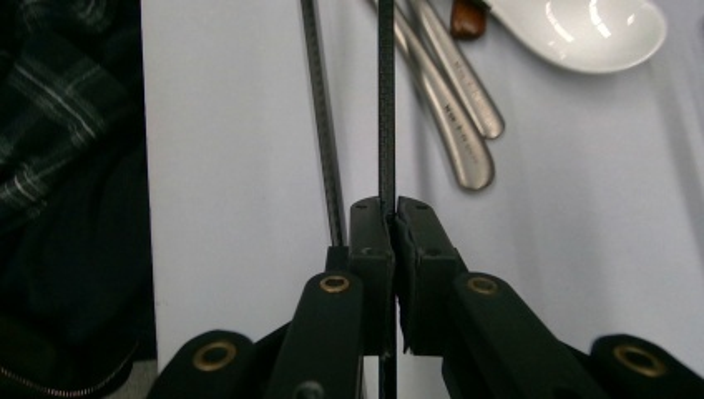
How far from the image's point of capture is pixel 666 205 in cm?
15.3

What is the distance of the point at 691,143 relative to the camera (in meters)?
0.16

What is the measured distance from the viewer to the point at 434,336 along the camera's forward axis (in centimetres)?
7.2

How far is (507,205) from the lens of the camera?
153 millimetres

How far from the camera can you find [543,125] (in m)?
0.16

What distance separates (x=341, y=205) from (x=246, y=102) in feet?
0.21

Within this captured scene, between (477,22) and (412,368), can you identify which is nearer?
(412,368)

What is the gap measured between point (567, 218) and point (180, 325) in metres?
0.17

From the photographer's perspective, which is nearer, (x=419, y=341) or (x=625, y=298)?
(x=419, y=341)

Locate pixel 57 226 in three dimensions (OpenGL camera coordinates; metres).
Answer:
(-0.189, -0.018, -0.229)

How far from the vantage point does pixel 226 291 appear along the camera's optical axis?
14.9 centimetres

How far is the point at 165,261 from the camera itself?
15.2 centimetres

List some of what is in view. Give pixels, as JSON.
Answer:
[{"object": "thin black chopstick", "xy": [386, 100]}]

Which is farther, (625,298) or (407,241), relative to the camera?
(625,298)

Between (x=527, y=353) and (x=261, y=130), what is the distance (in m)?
0.14

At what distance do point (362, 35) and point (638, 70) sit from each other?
12.7 centimetres

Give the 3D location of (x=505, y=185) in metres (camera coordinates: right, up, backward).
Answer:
(0.066, 0.006, -0.155)

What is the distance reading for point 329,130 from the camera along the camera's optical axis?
16.0cm
